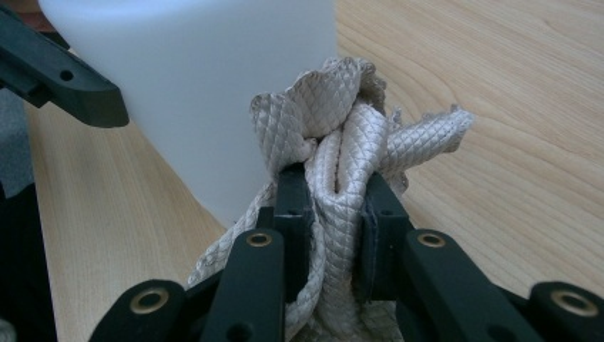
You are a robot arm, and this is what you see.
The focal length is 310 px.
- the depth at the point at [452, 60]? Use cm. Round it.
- 22 cm
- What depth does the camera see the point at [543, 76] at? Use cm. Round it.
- 19 cm
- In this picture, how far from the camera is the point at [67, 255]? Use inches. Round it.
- 7 in
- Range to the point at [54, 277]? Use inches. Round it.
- 7 in
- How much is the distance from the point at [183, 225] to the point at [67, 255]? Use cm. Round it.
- 7 cm
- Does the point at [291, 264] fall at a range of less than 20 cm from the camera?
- Yes
